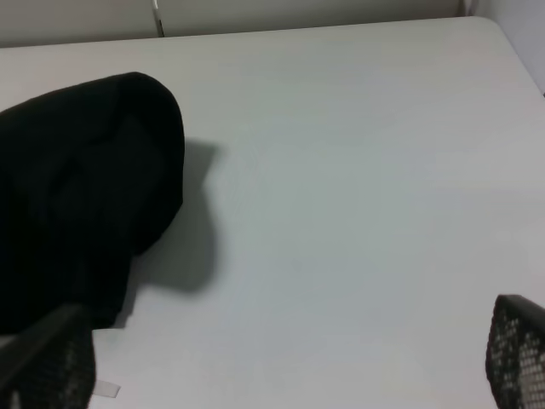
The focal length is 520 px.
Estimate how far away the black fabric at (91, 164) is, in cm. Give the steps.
Real size ≈ 18.1 cm
Edges: (91, 82), (91, 311)
Apparent size = 311 - 82 = 229 px
Depth = focal length · real size / apparent size = 520 · 18.1 / 229 = 41.1 cm
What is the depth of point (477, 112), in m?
0.56
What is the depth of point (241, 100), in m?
0.59
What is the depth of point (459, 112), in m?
0.56
